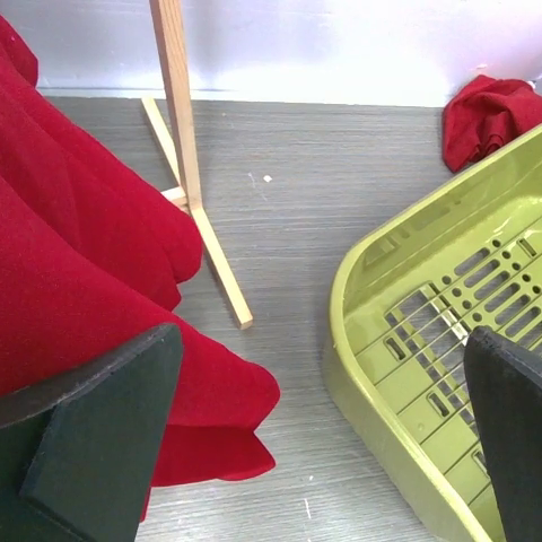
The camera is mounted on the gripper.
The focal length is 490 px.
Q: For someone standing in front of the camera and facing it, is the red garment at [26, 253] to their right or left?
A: Right.
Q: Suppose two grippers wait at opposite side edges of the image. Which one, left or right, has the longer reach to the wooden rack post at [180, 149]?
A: Right.
